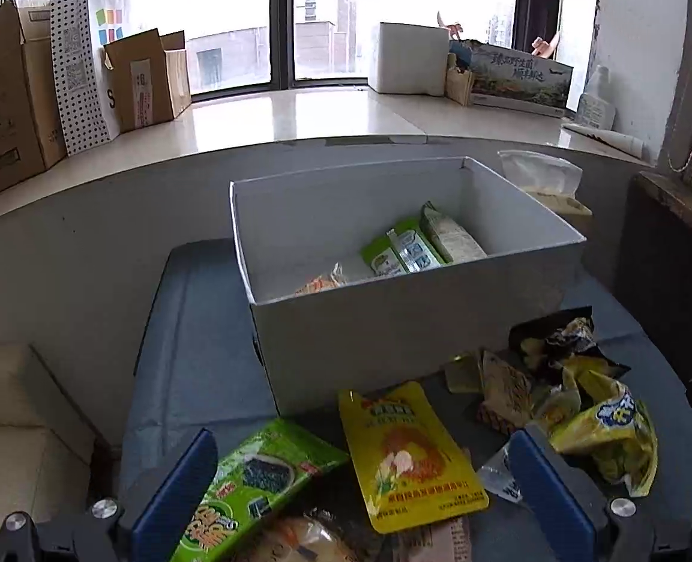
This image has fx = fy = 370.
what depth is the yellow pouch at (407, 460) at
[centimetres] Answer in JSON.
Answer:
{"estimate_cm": 21.7}
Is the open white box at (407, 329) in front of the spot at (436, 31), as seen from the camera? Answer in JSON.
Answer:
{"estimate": true}
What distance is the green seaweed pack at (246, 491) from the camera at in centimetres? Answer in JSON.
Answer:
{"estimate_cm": 20.7}
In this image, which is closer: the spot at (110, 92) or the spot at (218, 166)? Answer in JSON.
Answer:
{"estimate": "spot at (218, 166)"}
